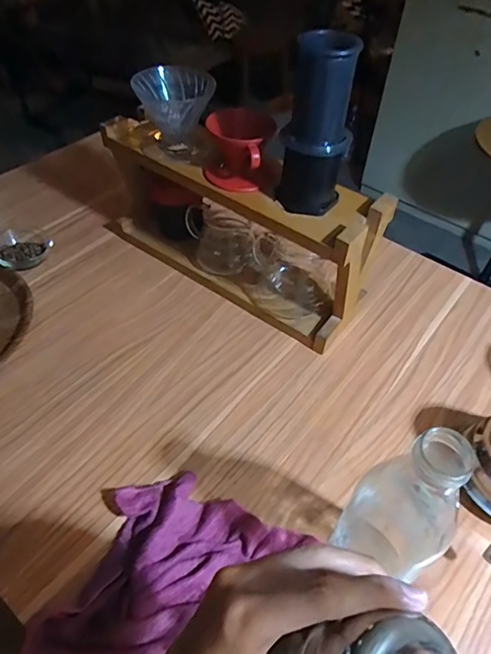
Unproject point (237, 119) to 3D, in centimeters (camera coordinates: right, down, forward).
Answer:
(-1.1, -28.8, 65.0)

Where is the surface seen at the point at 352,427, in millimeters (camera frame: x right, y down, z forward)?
(144, 135, 630)

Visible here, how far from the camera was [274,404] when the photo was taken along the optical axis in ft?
2.128

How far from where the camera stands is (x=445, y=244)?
264.8 cm

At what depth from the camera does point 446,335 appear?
0.744 meters

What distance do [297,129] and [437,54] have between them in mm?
2071

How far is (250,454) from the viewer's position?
23.58 inches

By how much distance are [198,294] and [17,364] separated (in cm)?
29.6

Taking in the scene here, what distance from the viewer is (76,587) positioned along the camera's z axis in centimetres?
48.6

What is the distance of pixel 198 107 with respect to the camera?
0.651 metres

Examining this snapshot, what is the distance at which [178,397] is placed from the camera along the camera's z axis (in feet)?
2.132

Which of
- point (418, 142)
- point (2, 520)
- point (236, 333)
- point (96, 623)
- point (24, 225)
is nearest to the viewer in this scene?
point (96, 623)

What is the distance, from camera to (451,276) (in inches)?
32.84

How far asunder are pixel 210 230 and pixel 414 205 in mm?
2141

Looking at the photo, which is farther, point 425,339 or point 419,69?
point 419,69

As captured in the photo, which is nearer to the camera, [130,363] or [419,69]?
[130,363]

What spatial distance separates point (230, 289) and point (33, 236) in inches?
15.41

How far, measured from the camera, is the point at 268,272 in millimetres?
764

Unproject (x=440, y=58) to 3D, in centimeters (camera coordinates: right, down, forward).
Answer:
(89.5, -123.1, 215.0)

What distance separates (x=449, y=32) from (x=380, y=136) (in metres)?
0.561

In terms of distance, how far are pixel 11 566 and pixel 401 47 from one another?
8.256ft

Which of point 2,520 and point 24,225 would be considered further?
point 24,225

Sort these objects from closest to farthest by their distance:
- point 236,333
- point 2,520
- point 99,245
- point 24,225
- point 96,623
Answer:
point 96,623, point 2,520, point 236,333, point 99,245, point 24,225
